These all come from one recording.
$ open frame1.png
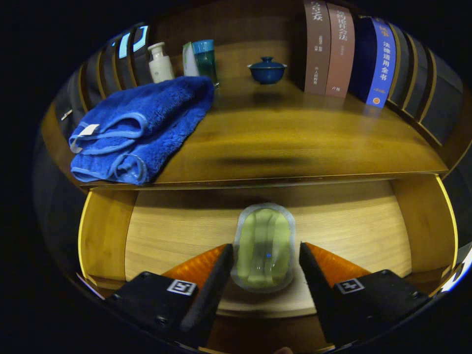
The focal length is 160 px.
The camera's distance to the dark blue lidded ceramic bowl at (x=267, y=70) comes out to 21.7 centimetres.
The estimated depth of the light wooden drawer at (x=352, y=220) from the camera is 17.2 centimetres.
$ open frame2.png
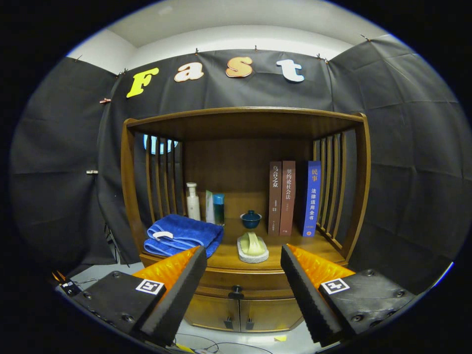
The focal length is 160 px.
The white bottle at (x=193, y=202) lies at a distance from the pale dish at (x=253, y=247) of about 29.6 centimetres.
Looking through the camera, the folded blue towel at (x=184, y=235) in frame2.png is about 37.4 centimetres away.
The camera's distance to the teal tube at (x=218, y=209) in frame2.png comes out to 54.7 centimetres.
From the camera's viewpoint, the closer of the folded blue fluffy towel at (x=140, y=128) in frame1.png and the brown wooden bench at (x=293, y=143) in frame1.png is the folded blue fluffy towel.
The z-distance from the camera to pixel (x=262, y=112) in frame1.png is 18.4 centimetres.
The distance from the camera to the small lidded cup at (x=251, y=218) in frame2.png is 53.1 centimetres.
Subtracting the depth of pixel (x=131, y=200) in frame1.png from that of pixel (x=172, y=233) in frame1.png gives -3.7 centimetres.
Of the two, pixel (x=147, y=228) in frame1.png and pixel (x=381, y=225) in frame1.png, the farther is pixel (x=147, y=228) in frame1.png.
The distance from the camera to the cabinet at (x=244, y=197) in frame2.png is 64.7 centimetres.
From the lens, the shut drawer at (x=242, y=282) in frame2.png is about 30.2 centimetres away.
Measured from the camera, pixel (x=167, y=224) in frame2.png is 40.8 centimetres away.
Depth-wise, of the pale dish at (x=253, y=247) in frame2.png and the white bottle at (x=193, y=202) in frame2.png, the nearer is the pale dish.
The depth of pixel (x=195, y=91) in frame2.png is 99.9 centimetres.
